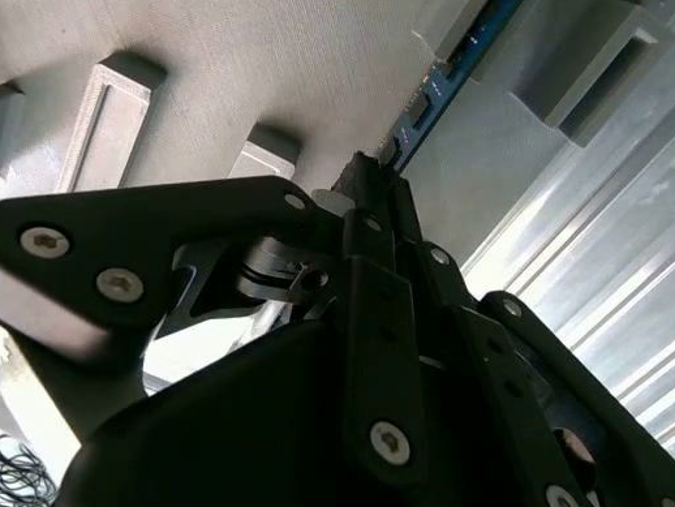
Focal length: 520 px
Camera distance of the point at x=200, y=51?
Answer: Roughly 150 mm.
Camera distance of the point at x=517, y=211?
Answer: Roughly 183 mm.
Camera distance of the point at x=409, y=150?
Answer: Roughly 148 mm.
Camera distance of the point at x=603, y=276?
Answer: Roughly 198 mm.
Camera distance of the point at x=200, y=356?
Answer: Roughly 229 mm.
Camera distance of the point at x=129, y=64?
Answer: Roughly 148 mm.
